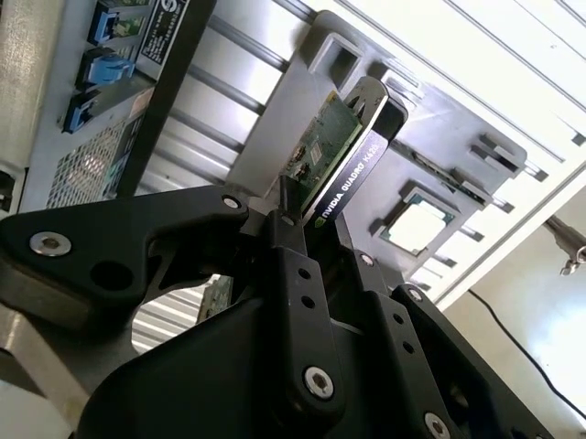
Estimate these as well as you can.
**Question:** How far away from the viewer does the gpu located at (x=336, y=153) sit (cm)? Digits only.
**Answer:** 12.6

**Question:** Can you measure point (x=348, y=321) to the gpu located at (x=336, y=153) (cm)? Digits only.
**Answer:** 5.8

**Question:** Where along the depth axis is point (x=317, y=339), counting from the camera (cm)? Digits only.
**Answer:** 7.1

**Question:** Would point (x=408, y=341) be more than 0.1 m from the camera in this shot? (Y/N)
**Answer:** N.

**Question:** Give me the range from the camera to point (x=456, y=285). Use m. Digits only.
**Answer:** 0.398

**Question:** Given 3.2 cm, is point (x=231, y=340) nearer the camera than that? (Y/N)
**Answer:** N.

